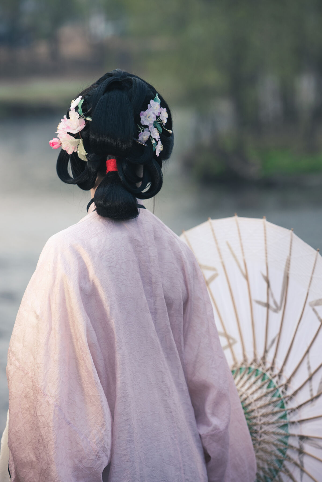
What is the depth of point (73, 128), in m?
3.803
